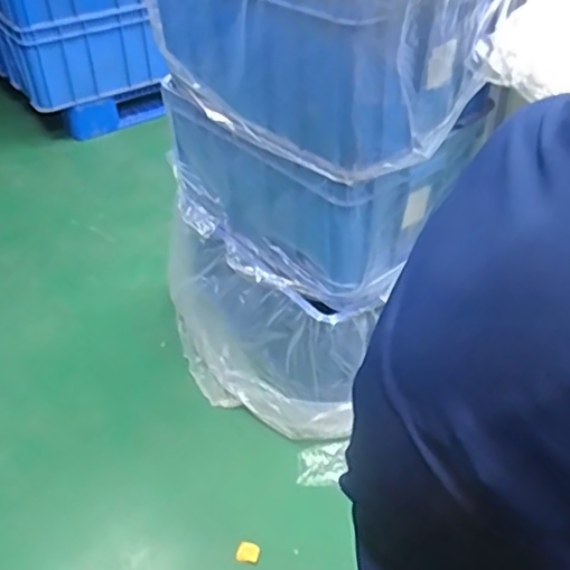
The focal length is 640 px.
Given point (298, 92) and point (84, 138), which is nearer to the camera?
point (298, 92)

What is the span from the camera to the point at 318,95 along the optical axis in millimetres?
1038

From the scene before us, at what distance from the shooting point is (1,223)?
2.170 meters

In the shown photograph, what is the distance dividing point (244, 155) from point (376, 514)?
3.011 feet

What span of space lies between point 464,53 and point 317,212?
14.82 inches

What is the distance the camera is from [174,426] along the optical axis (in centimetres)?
147.4

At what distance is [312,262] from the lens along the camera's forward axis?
1291 mm

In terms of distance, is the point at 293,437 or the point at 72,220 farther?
the point at 72,220

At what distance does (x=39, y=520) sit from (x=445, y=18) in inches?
48.41

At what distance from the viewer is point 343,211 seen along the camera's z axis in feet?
3.747

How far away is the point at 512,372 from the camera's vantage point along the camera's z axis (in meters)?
0.302

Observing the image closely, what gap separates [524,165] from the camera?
37.1cm

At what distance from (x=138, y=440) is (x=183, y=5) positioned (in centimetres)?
92.3

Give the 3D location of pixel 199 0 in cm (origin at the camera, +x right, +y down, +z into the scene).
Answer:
(-15.4, -51.6, 113.7)

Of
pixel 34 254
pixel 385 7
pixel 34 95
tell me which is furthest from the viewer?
pixel 34 95

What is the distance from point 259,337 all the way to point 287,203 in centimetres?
32.6

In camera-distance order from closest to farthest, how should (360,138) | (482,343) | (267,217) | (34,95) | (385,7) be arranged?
(482,343), (385,7), (360,138), (267,217), (34,95)

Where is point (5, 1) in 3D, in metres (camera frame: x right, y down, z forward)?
(-1.045, -1.058, 2.341)

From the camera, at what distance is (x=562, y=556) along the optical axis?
0.315m

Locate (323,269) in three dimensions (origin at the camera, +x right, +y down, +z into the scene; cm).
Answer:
(7.6, -3.2, 128.0)

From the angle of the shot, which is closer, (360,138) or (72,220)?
(360,138)

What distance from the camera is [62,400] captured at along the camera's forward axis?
1.536 meters

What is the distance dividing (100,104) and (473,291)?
2523 millimetres
